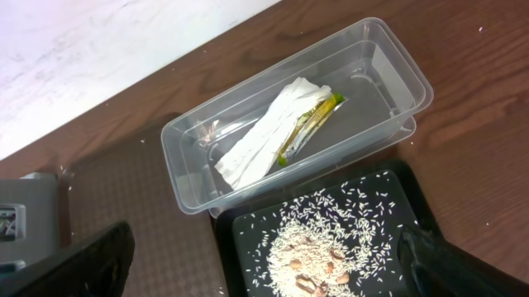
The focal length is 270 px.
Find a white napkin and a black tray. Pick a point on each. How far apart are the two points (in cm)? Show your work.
White napkin: at (243, 166), depth: about 40.8 cm
Black tray: at (397, 184), depth: about 35.6 cm
Gap in the image plane: about 21.1 cm
Depth gap = 40.8 - 35.6 = 5.2 cm
Total distance = sqrt(gap in the image plane^2 + depth gap^2) = sqrt(21.1^2 + 5.2^2) = 21.7 cm
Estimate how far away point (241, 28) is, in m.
0.502
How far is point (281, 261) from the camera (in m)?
0.373
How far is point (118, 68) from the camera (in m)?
0.499
